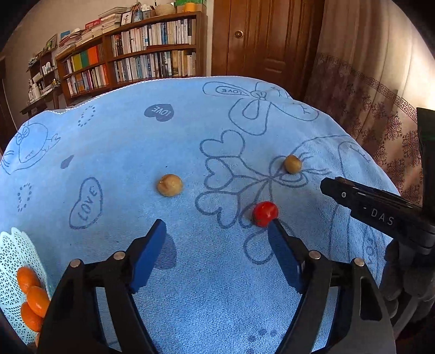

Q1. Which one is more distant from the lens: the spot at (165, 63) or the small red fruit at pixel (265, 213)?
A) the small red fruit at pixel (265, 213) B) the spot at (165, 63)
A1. B

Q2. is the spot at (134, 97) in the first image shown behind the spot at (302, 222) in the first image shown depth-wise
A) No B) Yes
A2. B

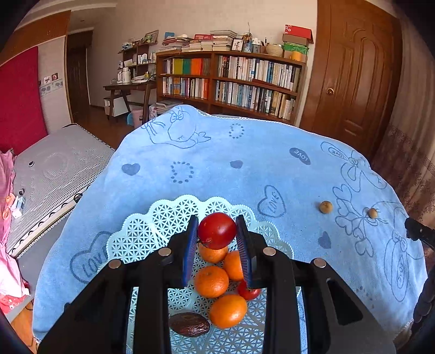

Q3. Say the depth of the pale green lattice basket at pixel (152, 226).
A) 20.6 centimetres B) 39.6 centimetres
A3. A

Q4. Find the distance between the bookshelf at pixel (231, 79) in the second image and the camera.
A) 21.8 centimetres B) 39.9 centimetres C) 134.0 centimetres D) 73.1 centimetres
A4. C

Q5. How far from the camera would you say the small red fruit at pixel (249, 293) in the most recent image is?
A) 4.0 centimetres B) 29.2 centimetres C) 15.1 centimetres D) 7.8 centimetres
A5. C

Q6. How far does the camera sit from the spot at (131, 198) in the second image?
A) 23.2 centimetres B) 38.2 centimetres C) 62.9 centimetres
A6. A

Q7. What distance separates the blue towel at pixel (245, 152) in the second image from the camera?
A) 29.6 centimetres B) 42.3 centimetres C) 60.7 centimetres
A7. B

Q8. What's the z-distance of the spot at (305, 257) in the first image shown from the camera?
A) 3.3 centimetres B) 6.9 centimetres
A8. B

